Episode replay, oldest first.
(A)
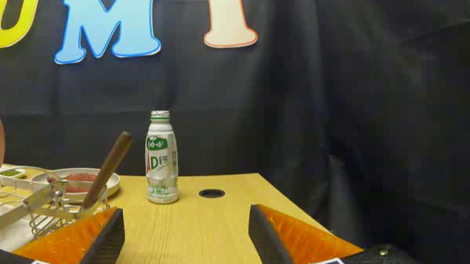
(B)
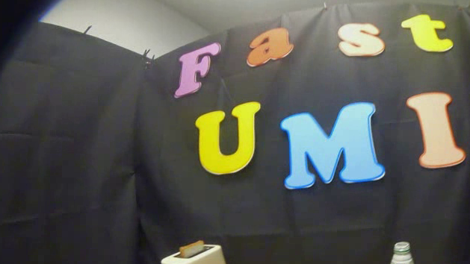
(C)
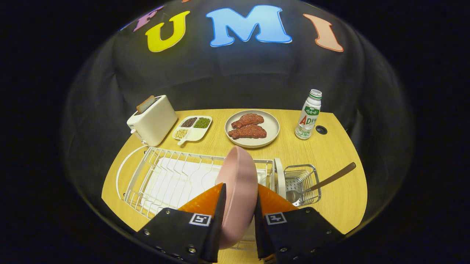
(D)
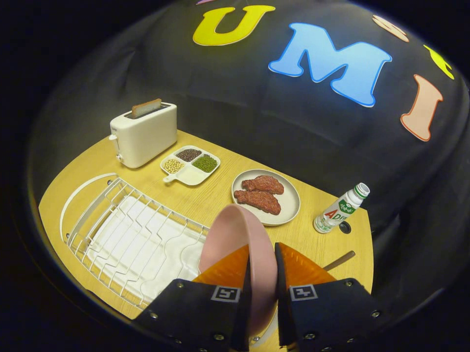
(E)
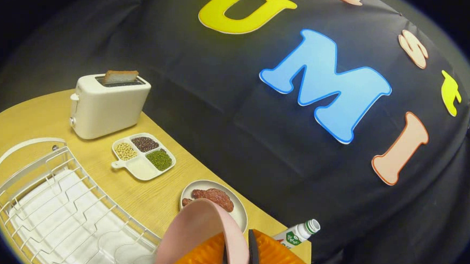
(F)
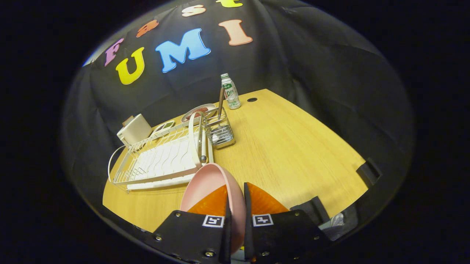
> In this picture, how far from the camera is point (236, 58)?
0.596 m, roughly.
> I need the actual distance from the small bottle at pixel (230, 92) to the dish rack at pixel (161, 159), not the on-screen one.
Roughly 0.435 m in a straight line.
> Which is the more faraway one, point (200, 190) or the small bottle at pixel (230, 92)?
The small bottle at pixel (230, 92) lies farther out.
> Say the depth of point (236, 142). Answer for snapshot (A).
0.708 m from the camera.
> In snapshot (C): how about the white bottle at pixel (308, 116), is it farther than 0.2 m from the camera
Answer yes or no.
yes
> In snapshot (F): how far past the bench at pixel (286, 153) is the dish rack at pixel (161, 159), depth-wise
Roughly 0.120 m.
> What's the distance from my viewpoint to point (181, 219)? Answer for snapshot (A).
Approximately 0.365 m.
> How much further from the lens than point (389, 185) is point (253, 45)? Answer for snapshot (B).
My estimate is 0.531 m.
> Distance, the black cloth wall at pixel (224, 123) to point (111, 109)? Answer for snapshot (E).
Roughly 0.366 m.
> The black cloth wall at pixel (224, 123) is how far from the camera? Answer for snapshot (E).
The depth is 0.592 m.
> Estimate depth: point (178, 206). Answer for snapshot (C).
Around 0.259 m.
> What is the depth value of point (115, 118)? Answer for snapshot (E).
That's 0.436 m.
